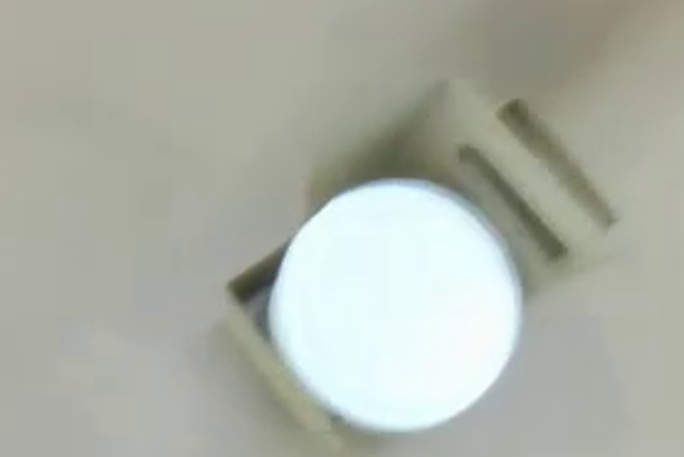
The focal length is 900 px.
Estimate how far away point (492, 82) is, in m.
0.522
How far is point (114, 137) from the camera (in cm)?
51.5
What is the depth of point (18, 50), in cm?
52.5
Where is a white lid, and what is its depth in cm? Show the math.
Pixel: (396, 290)
Opposite edges: (311, 219), (482, 391)
Apparent span = sqrt((482 - 311)**2 + (391 - 219)**2) = 243 px
Actual span ~ 8.8 cm
Depth = focal length * actual span / apparent span = 900 * 8.8 / 243 = 32.6 cm
